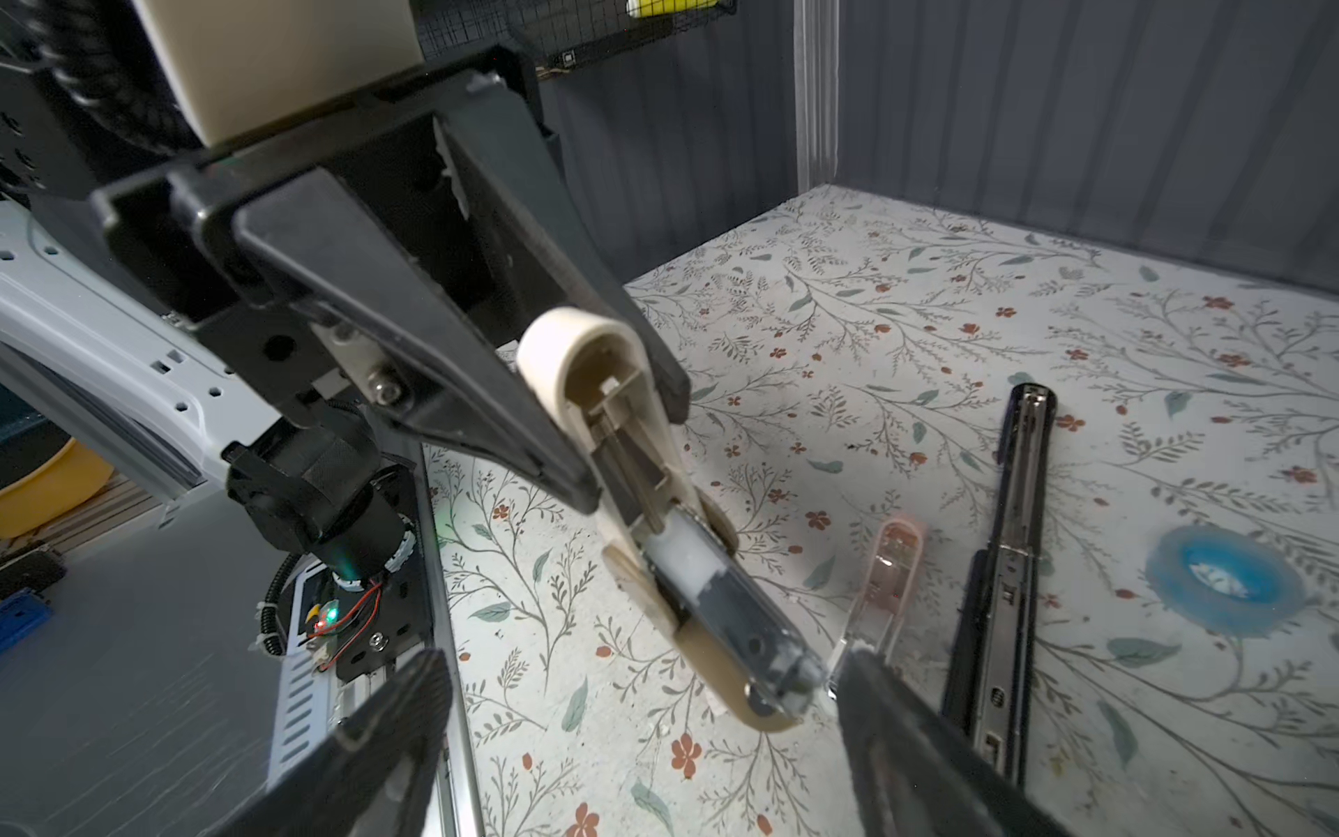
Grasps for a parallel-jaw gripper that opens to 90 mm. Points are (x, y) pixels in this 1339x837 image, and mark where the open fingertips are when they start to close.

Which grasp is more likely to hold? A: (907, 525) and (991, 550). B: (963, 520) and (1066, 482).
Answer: B

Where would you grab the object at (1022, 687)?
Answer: [[967, 532], [1055, 559]]

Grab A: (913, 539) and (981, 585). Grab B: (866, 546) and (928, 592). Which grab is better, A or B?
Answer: B

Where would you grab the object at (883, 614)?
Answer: [[854, 549], [931, 602]]

